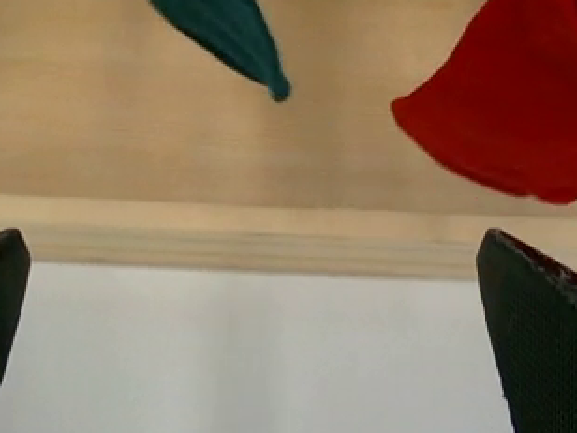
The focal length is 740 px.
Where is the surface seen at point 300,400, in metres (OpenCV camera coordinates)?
(0.006, 0.092, 0.384)

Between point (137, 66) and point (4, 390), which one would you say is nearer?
point (4, 390)

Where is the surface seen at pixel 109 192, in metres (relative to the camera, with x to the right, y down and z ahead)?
(-0.104, -0.015, 0.426)

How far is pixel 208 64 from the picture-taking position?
0.47m

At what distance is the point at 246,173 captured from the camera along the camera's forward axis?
43.6 centimetres

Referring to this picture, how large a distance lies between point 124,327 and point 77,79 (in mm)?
166

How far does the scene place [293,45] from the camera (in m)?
0.48

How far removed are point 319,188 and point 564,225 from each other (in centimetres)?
13.6

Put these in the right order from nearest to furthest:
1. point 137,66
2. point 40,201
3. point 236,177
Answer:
point 40,201
point 236,177
point 137,66

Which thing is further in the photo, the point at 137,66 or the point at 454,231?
the point at 137,66

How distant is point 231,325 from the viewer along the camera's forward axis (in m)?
0.40

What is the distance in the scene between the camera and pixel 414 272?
1.337ft

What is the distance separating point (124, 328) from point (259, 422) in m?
0.09

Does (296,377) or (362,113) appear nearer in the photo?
(296,377)

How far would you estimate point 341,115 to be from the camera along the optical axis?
0.46 metres

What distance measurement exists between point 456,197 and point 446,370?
0.330 ft

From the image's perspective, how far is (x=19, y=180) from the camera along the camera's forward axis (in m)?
0.43

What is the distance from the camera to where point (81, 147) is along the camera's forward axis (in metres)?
0.44

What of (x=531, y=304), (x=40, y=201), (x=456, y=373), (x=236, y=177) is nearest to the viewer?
(x=531, y=304)

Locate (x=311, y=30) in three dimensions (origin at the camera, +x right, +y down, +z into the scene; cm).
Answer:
(1.6, -12.5, 48.5)

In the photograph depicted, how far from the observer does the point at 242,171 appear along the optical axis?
43.6 cm

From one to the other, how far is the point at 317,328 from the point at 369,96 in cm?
15.4

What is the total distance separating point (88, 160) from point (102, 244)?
0.238 ft
